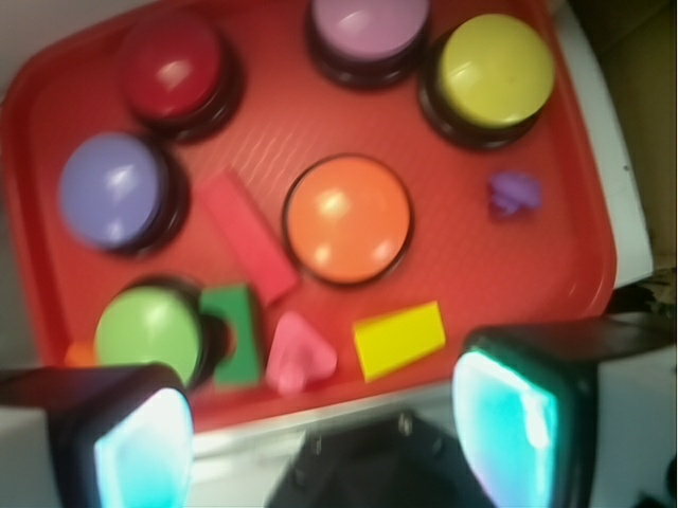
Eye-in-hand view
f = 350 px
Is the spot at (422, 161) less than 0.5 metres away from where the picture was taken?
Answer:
Yes
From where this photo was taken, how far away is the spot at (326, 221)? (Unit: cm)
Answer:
Roughly 21.0 centimetres.
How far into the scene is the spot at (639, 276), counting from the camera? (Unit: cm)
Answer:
Maybe 23.6 centimetres.
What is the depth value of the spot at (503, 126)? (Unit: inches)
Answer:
About 8.2 inches from the camera.
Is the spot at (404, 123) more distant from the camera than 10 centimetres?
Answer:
Yes
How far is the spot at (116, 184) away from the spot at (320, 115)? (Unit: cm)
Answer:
Somewhere around 14.3 centimetres.
